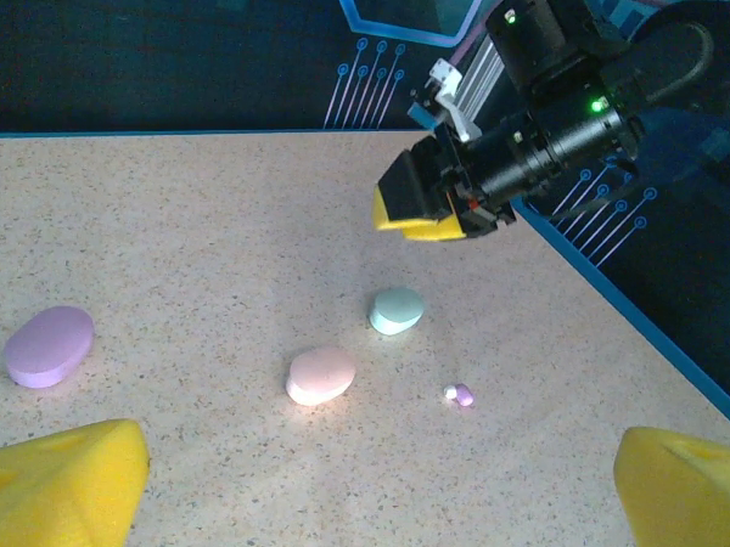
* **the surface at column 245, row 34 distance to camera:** 56.1 cm
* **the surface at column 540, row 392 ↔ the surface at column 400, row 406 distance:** 17.2 cm
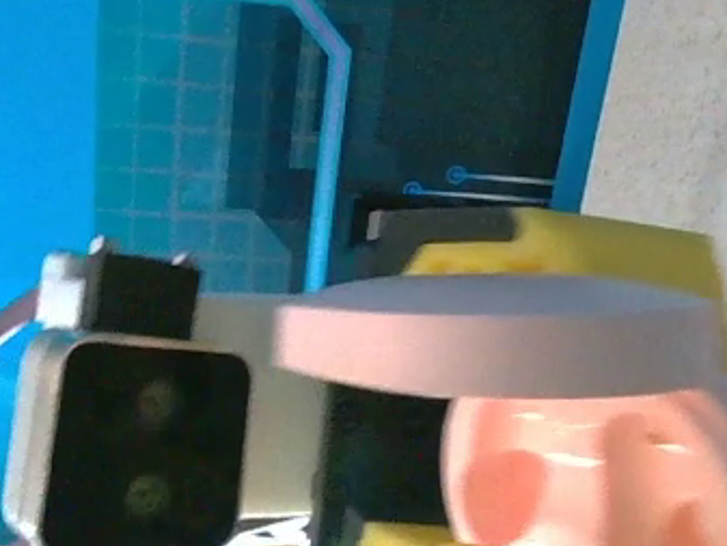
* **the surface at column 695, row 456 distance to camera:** 9.4 cm
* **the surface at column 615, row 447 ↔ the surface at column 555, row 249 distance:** 3.3 cm
